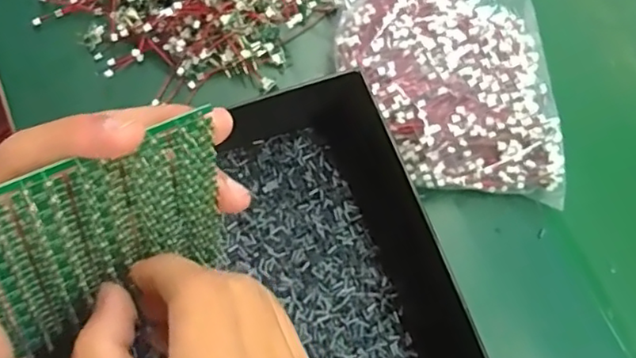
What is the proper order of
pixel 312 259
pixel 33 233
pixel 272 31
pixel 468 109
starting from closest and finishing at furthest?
pixel 33 233, pixel 312 259, pixel 468 109, pixel 272 31

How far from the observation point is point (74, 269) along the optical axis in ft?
0.69

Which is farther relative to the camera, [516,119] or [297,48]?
[297,48]

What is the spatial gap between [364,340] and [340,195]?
0.08 meters

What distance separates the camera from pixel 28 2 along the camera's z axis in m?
0.41

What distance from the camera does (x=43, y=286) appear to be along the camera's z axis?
0.21 metres

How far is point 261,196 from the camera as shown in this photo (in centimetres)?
33.9

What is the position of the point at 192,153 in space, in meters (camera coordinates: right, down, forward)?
(-0.045, -0.009, 0.212)

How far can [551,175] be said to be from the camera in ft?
1.26

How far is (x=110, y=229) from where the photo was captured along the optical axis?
0.691 feet

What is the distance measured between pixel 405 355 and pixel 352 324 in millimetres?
34

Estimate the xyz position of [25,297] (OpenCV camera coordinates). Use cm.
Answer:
(-10.1, 4.1, 20.4)

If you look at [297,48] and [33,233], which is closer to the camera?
[33,233]

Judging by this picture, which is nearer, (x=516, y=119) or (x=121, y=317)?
(x=121, y=317)

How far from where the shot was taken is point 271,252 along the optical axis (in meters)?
0.32

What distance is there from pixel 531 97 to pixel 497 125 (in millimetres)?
29

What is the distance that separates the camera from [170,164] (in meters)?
0.21

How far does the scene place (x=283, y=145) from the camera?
35.6 centimetres

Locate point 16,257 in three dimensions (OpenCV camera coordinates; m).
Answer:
(-0.099, 0.026, 0.191)

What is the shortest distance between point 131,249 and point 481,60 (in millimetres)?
244

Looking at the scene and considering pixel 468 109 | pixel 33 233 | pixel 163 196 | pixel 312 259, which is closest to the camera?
pixel 33 233

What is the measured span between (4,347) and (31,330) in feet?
0.04
